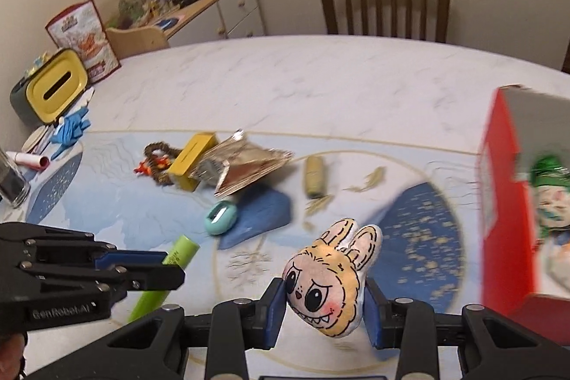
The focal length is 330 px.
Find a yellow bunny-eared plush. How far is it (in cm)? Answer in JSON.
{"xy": [324, 276], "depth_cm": 13.5}
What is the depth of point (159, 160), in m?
0.404
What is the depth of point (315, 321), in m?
0.133
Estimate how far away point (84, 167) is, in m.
0.456
